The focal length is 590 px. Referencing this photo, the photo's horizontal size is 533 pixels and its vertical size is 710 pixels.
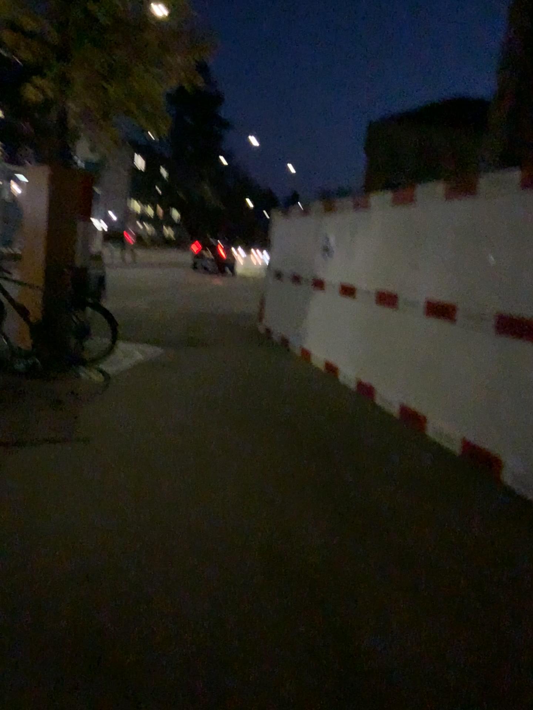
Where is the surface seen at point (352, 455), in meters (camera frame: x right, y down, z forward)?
(0.64, 0.79, 4.34)

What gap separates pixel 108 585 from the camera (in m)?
2.36

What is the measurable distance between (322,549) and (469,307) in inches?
98.1

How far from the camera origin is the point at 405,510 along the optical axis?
11.3ft

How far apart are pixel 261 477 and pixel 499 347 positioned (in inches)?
76.0

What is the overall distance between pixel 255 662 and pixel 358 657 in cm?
37

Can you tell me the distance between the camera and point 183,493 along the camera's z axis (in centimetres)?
331

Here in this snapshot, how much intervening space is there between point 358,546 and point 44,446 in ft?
6.85

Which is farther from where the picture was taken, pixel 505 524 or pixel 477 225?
pixel 477 225

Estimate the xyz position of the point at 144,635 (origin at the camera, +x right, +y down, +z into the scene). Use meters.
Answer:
(-0.43, 1.01, 2.08)

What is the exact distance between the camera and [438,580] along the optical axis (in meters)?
2.69

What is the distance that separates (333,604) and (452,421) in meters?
2.61

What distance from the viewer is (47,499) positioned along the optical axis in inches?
120

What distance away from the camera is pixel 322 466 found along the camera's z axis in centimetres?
403

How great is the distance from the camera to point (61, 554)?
8.35 feet

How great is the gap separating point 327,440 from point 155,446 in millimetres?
1363

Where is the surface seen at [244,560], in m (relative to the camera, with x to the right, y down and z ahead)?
(-0.10, 0.96, 2.66)

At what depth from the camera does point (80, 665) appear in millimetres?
1888

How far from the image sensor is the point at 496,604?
8.31 ft
